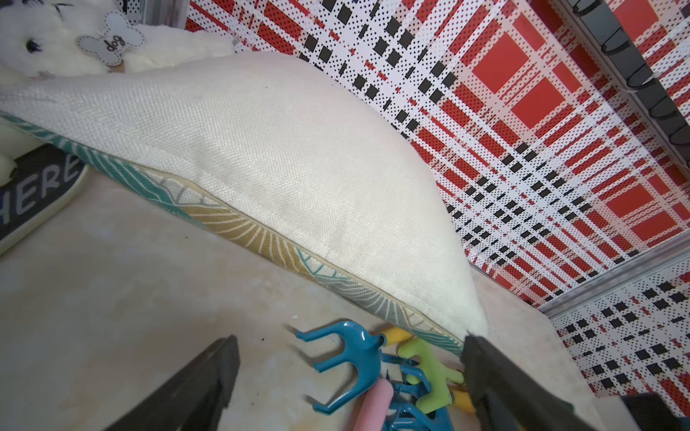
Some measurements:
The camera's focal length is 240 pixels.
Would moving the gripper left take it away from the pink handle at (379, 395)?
Yep.

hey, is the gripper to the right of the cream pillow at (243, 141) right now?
Yep.

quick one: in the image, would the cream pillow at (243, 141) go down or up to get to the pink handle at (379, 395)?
Down.

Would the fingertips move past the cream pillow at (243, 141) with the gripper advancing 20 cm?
Yep.

